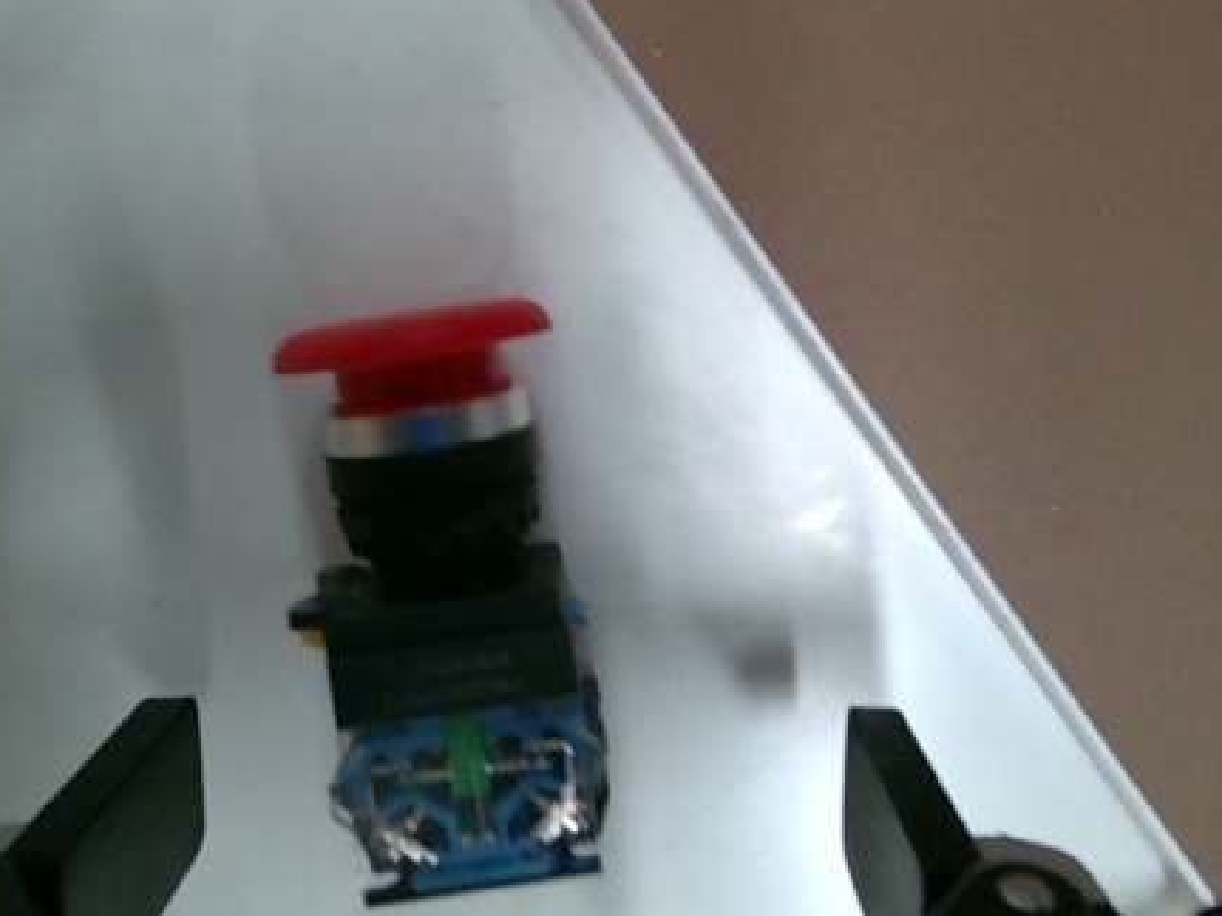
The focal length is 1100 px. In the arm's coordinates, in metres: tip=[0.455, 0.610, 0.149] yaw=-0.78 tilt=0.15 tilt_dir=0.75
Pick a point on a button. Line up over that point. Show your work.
Button: pixel (435, 585)
Where the gripper would land: (533, 732)
Gap right in the image ≈ -0.013 m
Gap up in the image ≈ 0.024 m
Image right, in the arm's axes = (cos(yaw), sin(yaw)) = (cos(-0.78), sin(-0.78)) = (0.711, -0.703)
Image up, in the arm's axes = (-sin(yaw), cos(yaw)) = (0.703, 0.711)
Move = gap right × image right + gap up × image up = -0.013 × (0.711, -0.703) + 0.024 × (0.703, 0.711) = (0.008, 0.026) m
New position = tip + move = (0.455, 0.610) + (0.008, 0.026) = (0.463, 0.636) m
Length of the move = √(0.008² + 0.026²) = 0.027 m
Lined up to begin with (within 0.02 m)? 0.027 ≥ 0.02, so no
